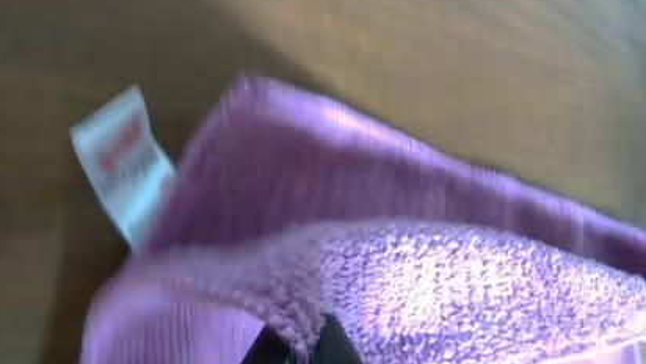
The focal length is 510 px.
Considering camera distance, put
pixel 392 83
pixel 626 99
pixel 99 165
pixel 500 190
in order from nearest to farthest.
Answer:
pixel 99 165
pixel 392 83
pixel 500 190
pixel 626 99

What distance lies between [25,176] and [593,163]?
0.29 metres

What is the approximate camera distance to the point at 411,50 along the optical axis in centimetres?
20.1

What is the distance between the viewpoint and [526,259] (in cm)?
21.0

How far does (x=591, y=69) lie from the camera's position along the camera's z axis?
0.977 feet

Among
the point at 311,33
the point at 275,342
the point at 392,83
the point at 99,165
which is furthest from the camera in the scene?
the point at 392,83

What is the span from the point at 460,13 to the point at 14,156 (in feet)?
0.59

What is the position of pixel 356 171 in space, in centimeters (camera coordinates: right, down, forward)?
(1.1, -0.4, 17.7)

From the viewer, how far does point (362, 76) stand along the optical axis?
185mm

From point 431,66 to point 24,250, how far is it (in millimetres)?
161

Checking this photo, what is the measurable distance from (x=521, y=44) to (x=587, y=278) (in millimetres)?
113

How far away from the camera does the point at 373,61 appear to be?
189 millimetres

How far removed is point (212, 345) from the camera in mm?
130

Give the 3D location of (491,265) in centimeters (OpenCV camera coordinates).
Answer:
(6.4, 3.2, 19.7)

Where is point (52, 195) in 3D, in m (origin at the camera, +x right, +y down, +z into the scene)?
(-0.066, 0.003, 0.121)

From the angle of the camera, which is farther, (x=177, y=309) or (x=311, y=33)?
(x=311, y=33)

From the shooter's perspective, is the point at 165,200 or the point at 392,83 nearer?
the point at 165,200

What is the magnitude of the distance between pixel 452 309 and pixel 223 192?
9.3 cm

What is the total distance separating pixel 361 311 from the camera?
16.0 centimetres

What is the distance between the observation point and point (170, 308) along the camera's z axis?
128 mm

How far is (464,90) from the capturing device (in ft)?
0.73

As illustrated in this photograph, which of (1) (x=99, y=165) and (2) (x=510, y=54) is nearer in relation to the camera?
(1) (x=99, y=165)

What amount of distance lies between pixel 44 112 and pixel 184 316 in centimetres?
6.1
